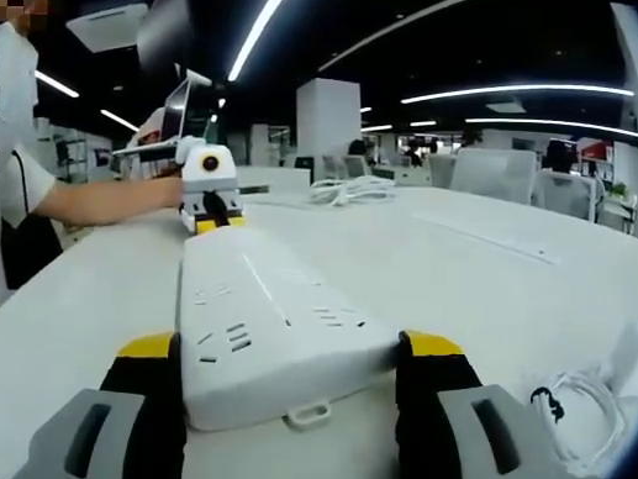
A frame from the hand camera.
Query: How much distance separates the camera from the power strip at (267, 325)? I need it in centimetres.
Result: About 10.5 cm from the camera.
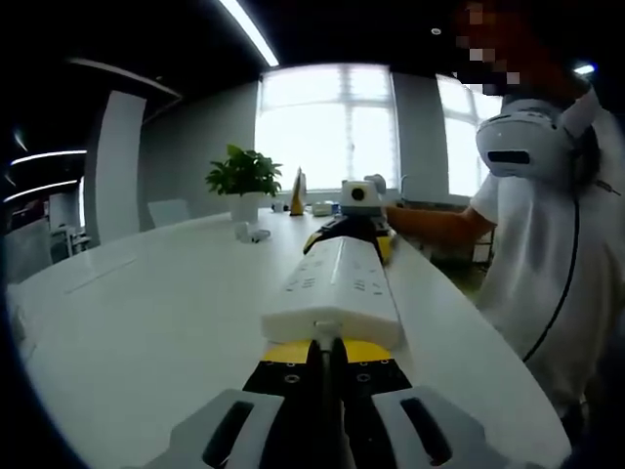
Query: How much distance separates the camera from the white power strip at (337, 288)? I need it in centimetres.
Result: About 13.2 cm from the camera.
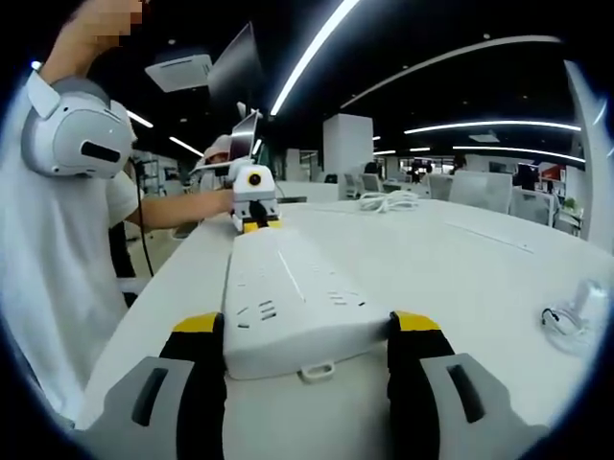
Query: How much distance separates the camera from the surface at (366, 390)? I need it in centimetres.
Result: About 8.0 cm from the camera.
